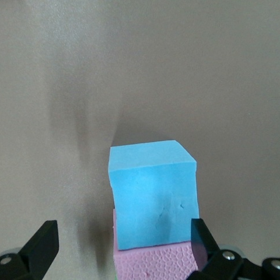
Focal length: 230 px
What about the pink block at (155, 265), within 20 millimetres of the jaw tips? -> nope
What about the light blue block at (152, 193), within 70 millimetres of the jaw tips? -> yep
